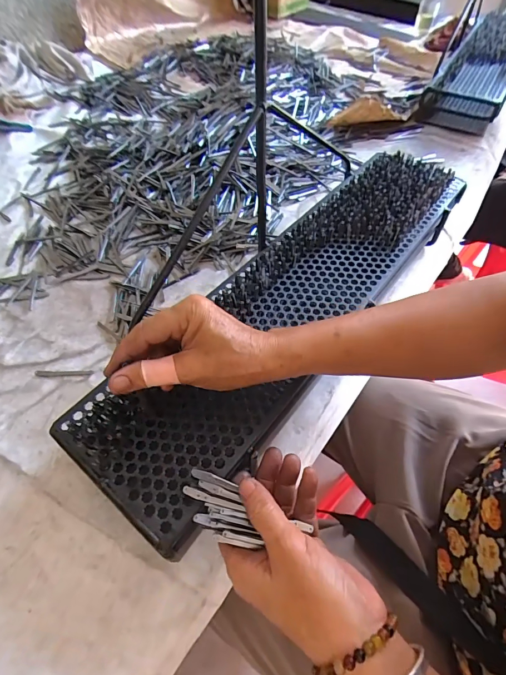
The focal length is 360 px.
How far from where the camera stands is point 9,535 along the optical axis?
1.026ft

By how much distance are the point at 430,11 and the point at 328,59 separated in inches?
20.96

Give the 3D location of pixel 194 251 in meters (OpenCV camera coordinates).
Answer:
(-0.086, -0.126, 0.523)

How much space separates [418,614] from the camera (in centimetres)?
29.3

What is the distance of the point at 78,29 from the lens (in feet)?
3.143

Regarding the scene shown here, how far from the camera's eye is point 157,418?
307 mm

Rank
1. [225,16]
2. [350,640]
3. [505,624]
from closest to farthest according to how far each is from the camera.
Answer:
[350,640] → [505,624] → [225,16]

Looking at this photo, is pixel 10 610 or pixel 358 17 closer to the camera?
pixel 10 610

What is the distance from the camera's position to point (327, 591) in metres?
0.199

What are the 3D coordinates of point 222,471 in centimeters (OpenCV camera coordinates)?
(-2.4, 10.5, 27.9)

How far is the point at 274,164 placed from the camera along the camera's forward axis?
647mm

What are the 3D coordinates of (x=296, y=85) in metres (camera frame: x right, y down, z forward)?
(0.097, -0.566, 0.798)

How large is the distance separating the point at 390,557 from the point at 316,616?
0.191 meters

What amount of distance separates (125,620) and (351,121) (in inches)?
34.23

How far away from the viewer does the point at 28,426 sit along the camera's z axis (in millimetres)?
375

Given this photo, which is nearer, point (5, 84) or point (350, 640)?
point (350, 640)

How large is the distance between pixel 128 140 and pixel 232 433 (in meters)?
0.668

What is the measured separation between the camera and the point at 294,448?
0.352 meters

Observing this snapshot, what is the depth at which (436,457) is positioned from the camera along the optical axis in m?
0.383

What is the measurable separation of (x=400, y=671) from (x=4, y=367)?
455mm

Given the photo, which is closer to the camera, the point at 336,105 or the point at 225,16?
the point at 336,105

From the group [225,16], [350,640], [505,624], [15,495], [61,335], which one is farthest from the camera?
[225,16]

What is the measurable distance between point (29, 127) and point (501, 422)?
0.978 m
